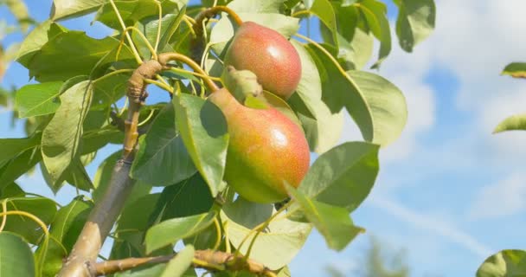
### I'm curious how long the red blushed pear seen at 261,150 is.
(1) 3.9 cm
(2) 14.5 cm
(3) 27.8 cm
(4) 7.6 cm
4

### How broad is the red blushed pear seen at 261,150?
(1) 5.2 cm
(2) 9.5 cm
1

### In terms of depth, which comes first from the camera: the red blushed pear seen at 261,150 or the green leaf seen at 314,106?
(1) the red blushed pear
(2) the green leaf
1

